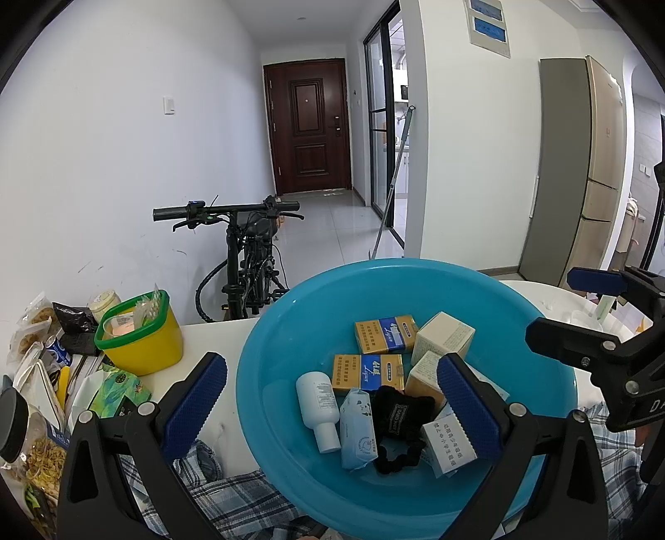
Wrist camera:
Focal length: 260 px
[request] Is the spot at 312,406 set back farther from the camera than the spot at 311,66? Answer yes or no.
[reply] No.
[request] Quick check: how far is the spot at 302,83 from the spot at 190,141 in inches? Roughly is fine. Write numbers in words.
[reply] One hundred thirteen inches.
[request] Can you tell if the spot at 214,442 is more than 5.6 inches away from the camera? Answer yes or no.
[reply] Yes.
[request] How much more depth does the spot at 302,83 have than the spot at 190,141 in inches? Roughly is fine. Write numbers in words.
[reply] Seventy-four inches.
